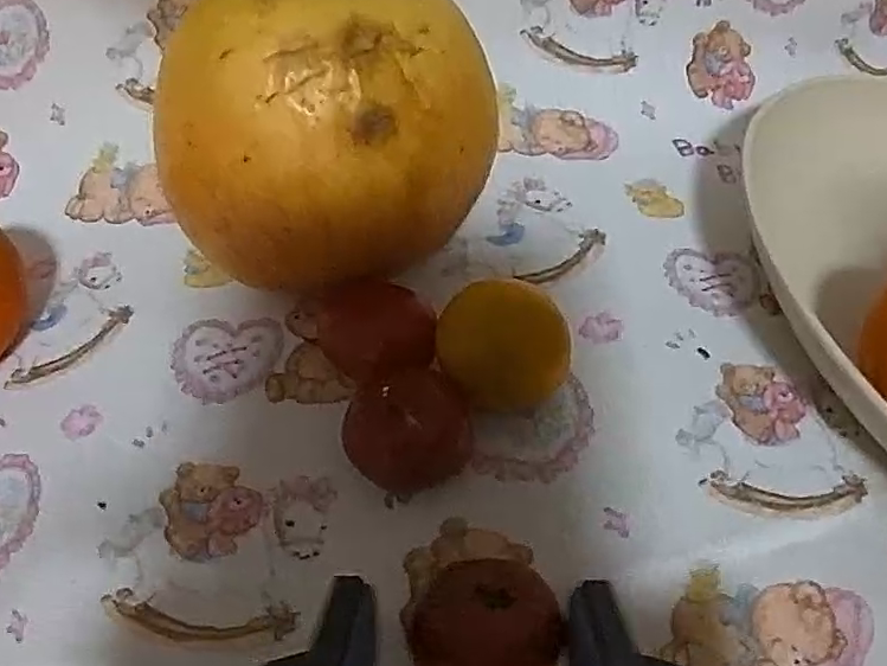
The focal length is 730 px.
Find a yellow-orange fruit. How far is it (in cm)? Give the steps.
Position in the image: (502, 341)
Endpoints: (461, 290), (550, 398)
Size in the image = sqrt((550 - 461)^2 + (398 - 290)^2) = 140 px
Real size: about 3.0 cm
Distance from the camera = focal length * real size / size in the image = 730 * 3.0 / 140 = 15.6 cm
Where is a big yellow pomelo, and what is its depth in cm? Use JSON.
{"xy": [323, 122], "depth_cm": 13.6}
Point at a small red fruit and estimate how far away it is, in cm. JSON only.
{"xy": [486, 634], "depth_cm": 11.6}
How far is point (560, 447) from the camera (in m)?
0.162
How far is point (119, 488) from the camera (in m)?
0.153
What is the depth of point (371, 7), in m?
0.135
